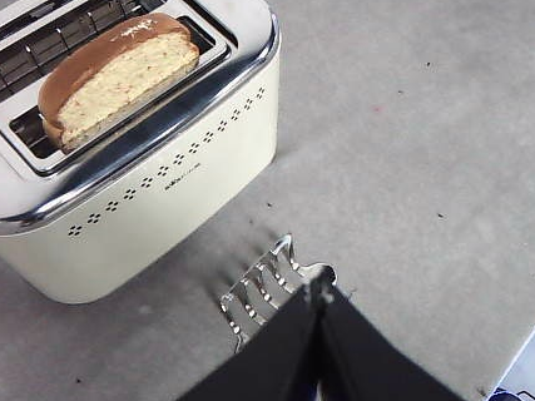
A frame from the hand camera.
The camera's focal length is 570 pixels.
Is the bread located at column 120, row 69 too wide to fit in a gripper that opens to 8 centimetres?
[A] Yes
[B] No
[B]
Which way, right or left, should the toaster located at column 78, row 219 be shifted to be centred horizontally in the image?
[A] left
[B] right
[B]
To place the bread located at column 120, row 69 at the toaster located at column 78, row 219, would a person move it down or up in the picture?
[A] down
[B] up
[A]
